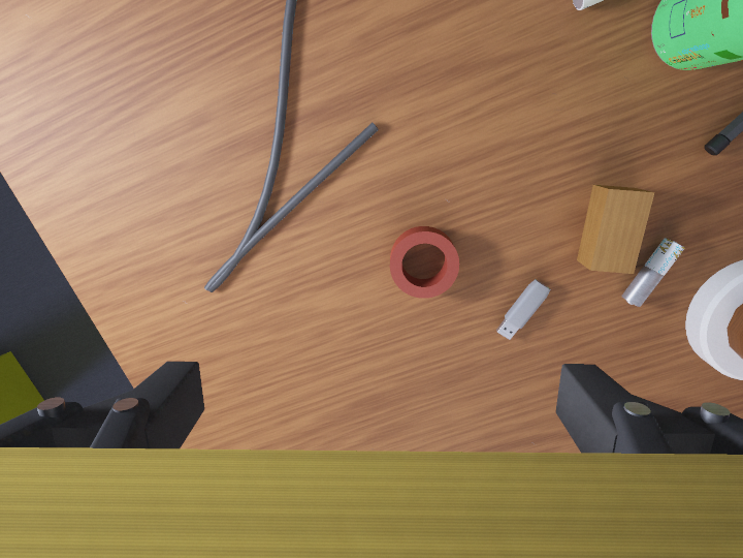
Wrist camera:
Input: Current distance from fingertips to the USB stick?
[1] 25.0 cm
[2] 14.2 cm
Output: 1
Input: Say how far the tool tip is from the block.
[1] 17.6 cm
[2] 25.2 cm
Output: 2
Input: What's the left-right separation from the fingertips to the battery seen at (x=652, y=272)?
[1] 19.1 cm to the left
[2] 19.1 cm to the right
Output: 2
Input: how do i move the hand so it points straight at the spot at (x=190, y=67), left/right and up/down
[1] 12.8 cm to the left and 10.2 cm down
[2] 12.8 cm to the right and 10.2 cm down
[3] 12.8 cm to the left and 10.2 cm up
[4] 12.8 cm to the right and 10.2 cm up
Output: 3
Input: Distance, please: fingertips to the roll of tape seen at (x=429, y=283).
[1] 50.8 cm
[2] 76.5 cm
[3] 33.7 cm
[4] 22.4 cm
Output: 4
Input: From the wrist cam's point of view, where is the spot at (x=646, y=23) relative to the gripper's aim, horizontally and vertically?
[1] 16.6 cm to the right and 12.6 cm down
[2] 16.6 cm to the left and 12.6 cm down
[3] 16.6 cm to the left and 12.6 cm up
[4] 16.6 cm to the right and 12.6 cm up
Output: 4
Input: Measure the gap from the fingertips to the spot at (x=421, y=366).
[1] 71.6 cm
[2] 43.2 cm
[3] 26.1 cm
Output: 3
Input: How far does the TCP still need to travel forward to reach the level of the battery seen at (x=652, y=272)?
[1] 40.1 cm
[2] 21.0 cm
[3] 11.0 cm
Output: 2
